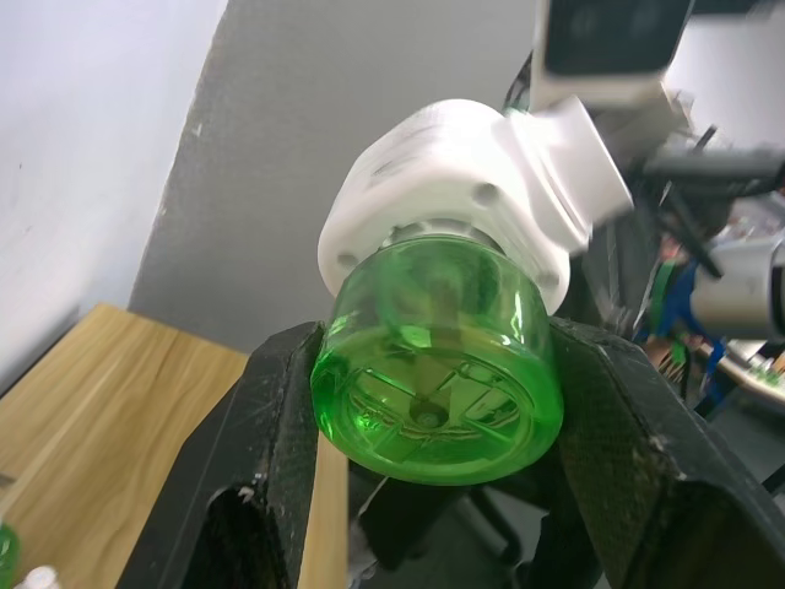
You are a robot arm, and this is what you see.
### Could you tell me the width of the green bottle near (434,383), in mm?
roughly 42 millimetres

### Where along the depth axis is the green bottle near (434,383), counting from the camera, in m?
Looks like 0.083 metres.

